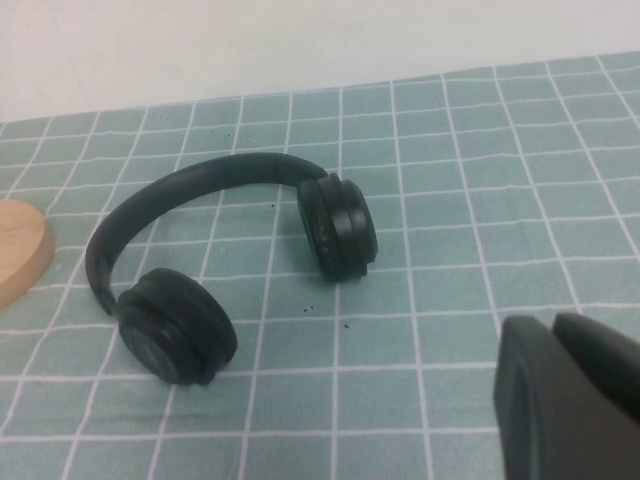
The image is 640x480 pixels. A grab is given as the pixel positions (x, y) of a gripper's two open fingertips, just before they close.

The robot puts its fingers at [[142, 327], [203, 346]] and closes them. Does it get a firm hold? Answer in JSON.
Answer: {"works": false, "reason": "too_narrow"}

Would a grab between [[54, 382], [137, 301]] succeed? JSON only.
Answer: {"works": false, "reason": "slips"}

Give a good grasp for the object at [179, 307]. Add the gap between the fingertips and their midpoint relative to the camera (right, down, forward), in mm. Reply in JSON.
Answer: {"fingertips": [[138, 372], [213, 292]], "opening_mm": 65, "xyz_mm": [-77, 48, 350]}

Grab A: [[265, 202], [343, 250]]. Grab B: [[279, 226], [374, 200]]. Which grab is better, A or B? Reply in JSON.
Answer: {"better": "B", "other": "finger_hits_object"}

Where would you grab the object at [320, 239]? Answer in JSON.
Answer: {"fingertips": [[292, 244], [382, 218]]}

